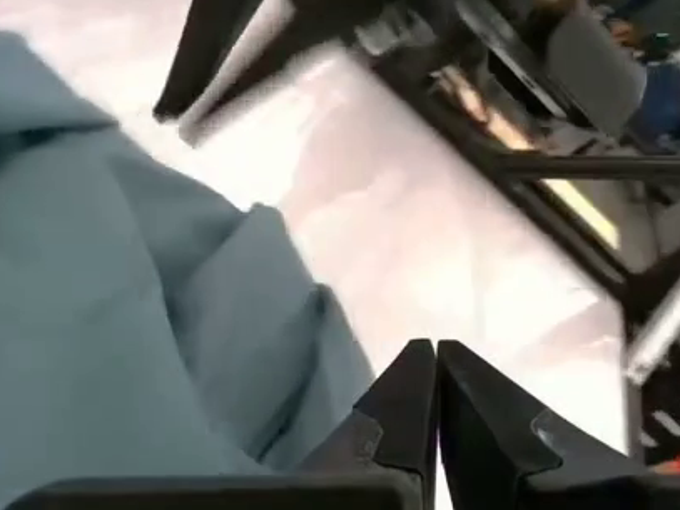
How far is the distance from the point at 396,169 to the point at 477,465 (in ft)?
1.44

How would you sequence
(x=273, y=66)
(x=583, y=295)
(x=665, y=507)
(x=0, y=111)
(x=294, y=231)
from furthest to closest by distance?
(x=583, y=295)
(x=294, y=231)
(x=0, y=111)
(x=273, y=66)
(x=665, y=507)

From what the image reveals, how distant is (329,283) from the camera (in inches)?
14.21

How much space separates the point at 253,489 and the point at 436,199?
1.595ft

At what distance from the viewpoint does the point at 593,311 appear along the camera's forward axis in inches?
22.01

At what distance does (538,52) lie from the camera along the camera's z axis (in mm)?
160

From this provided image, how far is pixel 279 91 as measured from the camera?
1.512 ft

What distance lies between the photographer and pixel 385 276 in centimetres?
39.8

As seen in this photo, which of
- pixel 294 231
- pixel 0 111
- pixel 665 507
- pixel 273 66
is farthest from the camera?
pixel 294 231

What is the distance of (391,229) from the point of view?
0.44 m

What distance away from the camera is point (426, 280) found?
16.82 inches

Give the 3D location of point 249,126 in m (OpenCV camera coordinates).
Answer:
(-0.066, -0.095, 0.410)

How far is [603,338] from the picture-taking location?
540mm

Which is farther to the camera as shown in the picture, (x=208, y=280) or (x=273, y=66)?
(x=208, y=280)

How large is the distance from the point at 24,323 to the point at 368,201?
11.00 inches

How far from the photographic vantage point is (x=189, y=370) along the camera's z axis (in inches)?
9.30

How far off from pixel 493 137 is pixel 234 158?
329 millimetres

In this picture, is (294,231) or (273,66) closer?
(273,66)

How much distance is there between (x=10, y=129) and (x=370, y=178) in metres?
0.28

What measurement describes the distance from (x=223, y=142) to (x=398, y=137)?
0.21 metres

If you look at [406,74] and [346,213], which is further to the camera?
[406,74]

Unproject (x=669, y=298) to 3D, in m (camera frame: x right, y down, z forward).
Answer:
(0.353, 0.046, 0.550)

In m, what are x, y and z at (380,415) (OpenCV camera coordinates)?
(0.005, 0.021, 0.072)
